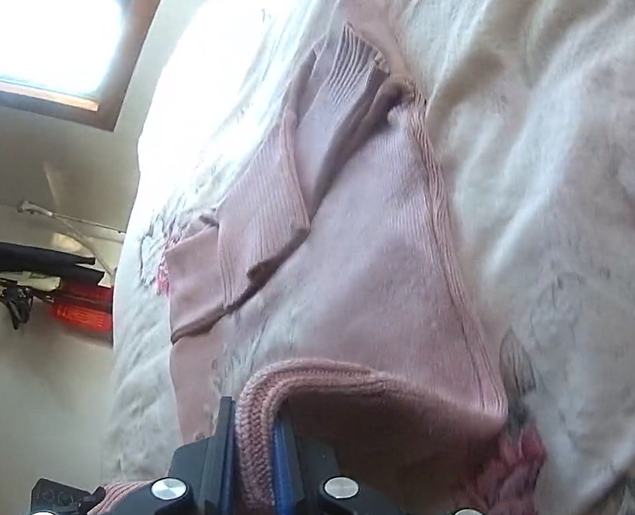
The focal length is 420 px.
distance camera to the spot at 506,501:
150 millimeters
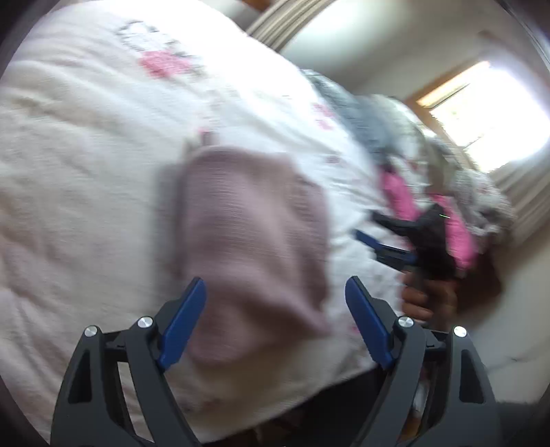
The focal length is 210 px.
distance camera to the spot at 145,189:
170 millimeters
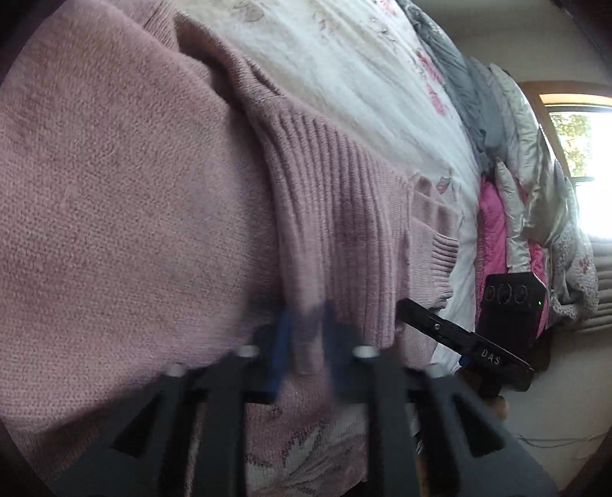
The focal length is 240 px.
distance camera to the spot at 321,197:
119 millimeters
